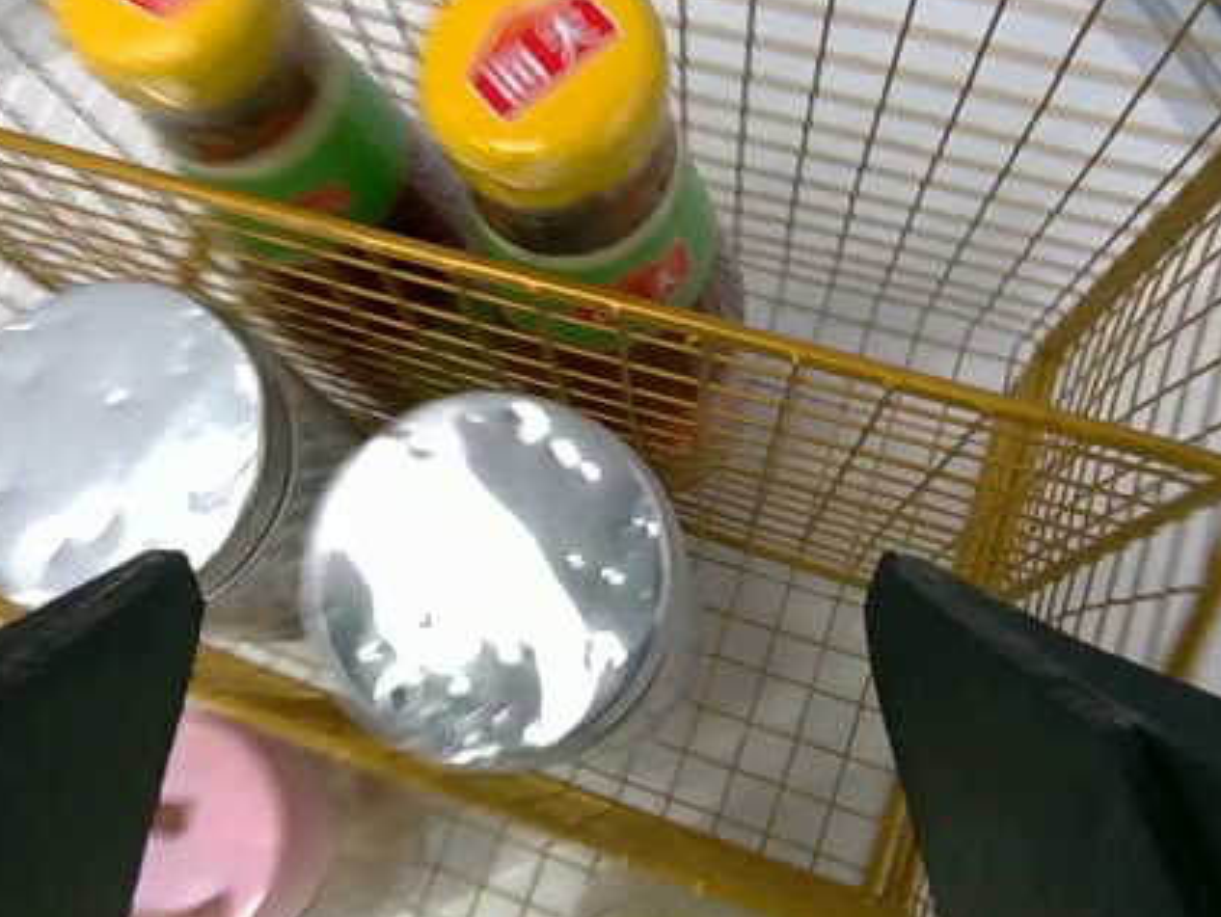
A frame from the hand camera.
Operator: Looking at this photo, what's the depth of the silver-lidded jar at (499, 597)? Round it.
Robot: 0.17 m.
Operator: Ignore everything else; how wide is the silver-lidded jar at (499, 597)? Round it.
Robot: 0.06 m
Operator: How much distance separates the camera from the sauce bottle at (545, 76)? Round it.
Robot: Close to 0.14 m.
